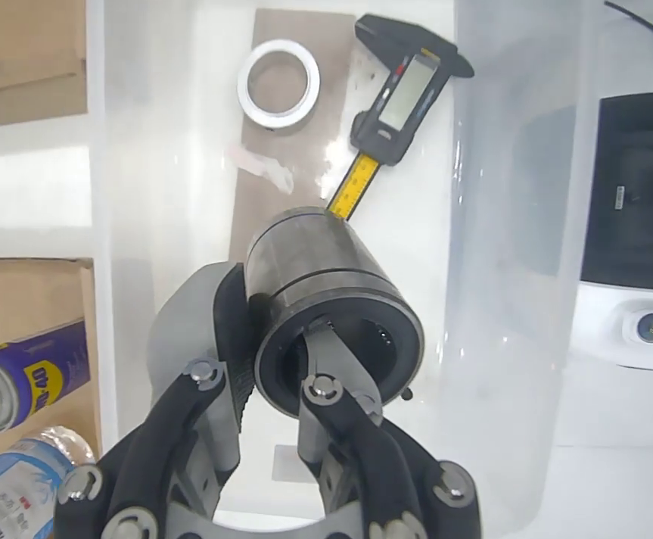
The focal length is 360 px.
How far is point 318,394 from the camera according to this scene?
0.304 ft

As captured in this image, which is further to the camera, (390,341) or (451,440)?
(451,440)

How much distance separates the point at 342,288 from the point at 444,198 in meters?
0.156

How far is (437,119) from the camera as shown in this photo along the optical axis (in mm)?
237

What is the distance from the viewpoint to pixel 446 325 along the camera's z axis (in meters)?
0.248

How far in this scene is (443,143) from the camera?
0.784 ft

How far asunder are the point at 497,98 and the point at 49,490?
1.195 ft

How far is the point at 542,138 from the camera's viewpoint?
6.91 inches

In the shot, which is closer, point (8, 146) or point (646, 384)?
point (8, 146)

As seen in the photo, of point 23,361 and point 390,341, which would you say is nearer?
point 390,341

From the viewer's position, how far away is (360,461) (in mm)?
75

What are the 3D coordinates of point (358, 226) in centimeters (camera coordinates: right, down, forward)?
(2.0, -2.7, 24.2)

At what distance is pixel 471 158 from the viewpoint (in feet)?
0.784

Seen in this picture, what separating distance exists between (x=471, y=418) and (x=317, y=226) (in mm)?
178

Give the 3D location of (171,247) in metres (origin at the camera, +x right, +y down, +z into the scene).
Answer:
(-0.106, -0.015, 0.239)

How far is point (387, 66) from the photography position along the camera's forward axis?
0.228 meters

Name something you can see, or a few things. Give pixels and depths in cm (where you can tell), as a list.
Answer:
- brown strip (259, 210): 23.8 cm
- spray can (14, 378): 15.6 cm
- dark metal cylinder (331, 272): 11.7 cm
- digital caliper (402, 98): 22.1 cm
- metal ring (278, 85)

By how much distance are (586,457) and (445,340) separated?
105.0 cm
